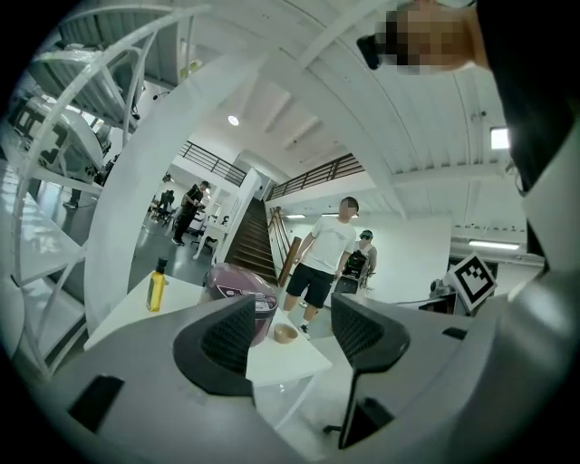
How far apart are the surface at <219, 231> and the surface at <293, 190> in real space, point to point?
129.9 in.

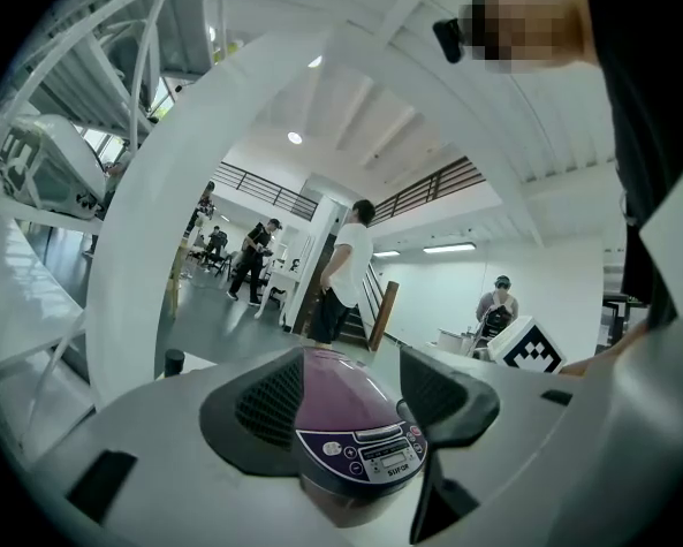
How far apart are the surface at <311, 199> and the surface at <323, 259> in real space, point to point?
199.1 in.

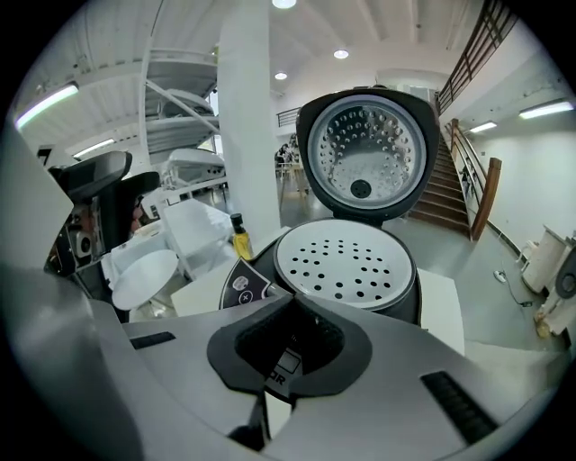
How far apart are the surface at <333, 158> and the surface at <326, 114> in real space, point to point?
3.9 in.

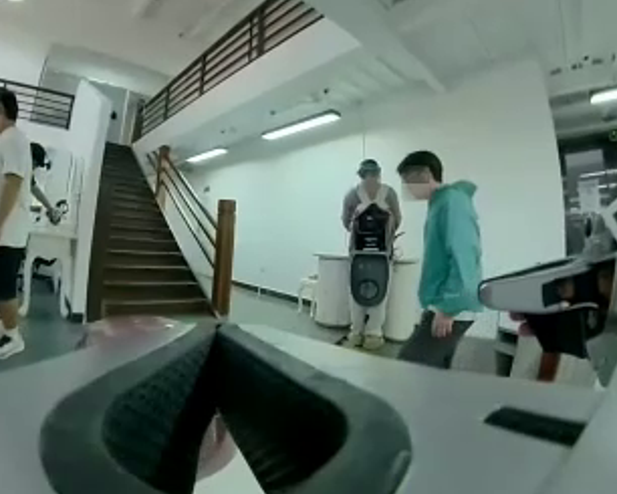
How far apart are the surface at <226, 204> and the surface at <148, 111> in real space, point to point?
155.0 in.

